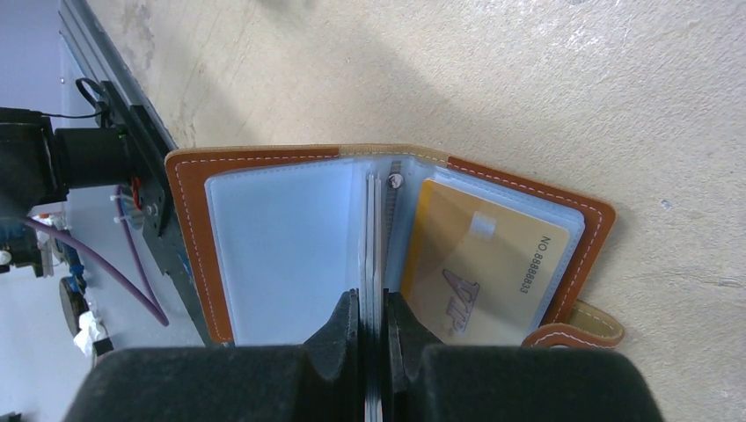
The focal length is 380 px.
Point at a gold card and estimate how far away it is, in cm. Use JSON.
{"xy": [486, 252], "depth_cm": 13.7}
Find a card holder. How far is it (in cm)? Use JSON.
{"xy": [255, 274], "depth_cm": 14.4}
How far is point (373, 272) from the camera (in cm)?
12.4
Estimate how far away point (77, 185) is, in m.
0.38
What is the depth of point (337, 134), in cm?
21.2
